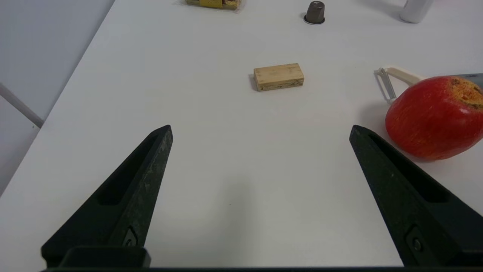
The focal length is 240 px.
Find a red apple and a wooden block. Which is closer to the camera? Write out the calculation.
Red apple: pixel (435, 113), depth: about 21.0 cm
Wooden block: pixel (279, 76), depth: about 30.7 cm
Comparison: 21.0 < 30.7
Closer: red apple
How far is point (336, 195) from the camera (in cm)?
23.1
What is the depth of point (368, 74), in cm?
32.8
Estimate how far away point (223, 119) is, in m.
0.29
